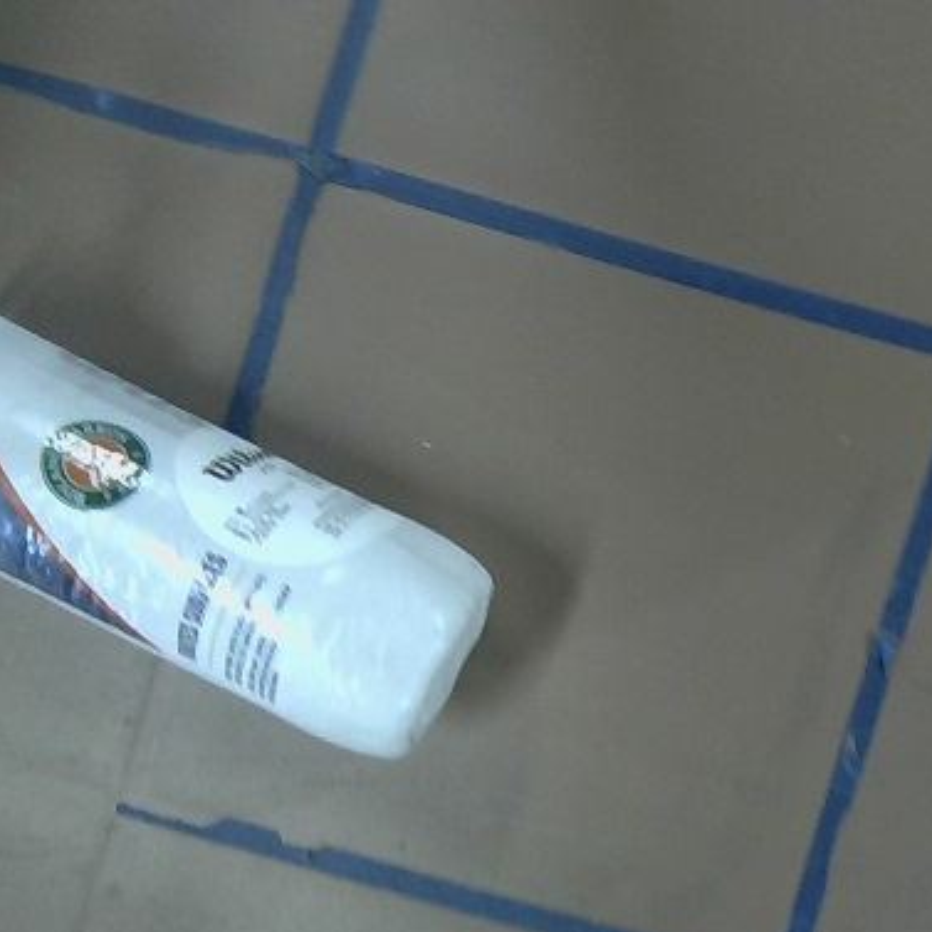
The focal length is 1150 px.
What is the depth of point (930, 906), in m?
0.411
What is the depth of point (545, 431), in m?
0.405
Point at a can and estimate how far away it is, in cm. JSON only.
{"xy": [307, 599], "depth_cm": 33.9}
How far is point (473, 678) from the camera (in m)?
0.410
